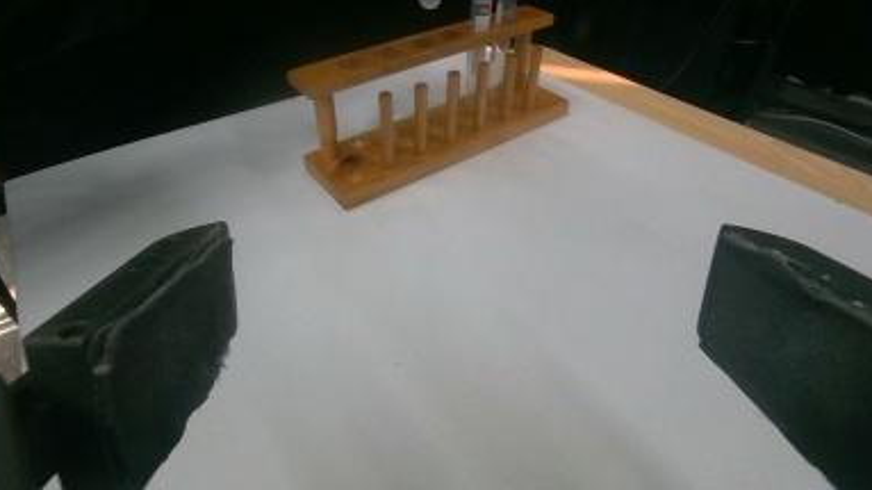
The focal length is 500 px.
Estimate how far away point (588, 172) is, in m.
0.394
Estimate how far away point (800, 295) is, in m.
0.070
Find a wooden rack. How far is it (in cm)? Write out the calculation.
Position in the image: (367, 165)
Edges: (413, 35), (449, 164)
Size in the image = sqrt((449 - 413)**2 + (164 - 35)**2) = 134 px
True size ~ 10.6 cm
Depth = focal length * true size / size in the image = 500 * 10.6 / 134 = 39.6 cm
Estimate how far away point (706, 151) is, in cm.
41.3
